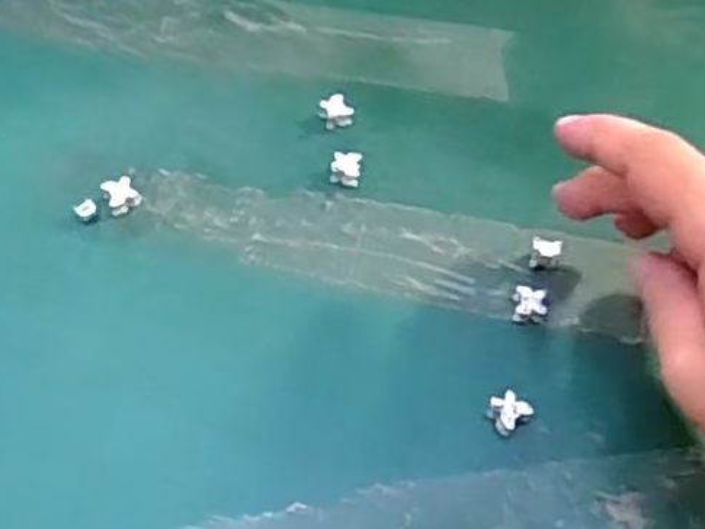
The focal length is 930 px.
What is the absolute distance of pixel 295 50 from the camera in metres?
0.403

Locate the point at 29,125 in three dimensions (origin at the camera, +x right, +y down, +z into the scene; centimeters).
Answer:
(-12.9, -5.5, 36.6)

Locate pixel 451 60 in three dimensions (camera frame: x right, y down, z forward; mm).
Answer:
(43, -89, 406)

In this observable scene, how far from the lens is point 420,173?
14.64 inches

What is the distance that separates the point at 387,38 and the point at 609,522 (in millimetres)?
225

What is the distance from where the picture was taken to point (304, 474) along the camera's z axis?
0.298 meters

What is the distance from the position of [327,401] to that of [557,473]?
0.079 m

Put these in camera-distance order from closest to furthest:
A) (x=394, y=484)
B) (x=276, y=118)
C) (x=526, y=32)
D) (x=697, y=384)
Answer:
(x=697, y=384) < (x=394, y=484) < (x=276, y=118) < (x=526, y=32)

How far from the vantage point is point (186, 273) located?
0.337m

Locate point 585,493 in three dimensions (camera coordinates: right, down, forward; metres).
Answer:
(0.075, 0.074, 0.302)

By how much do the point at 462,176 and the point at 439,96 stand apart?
42mm

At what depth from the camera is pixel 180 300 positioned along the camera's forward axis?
331 millimetres

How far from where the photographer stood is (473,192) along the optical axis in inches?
14.52

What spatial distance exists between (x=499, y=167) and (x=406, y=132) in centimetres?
4.0

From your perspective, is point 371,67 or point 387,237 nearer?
point 387,237

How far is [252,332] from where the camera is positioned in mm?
326

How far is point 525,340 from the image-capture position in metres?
0.331

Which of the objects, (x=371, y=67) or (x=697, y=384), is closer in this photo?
(x=697, y=384)

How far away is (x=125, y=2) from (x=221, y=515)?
0.240 meters

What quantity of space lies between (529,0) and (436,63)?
0.063 meters

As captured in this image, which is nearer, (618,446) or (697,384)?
(697,384)

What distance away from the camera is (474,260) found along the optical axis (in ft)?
1.145

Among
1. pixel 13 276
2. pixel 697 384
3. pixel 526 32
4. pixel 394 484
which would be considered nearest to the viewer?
pixel 697 384
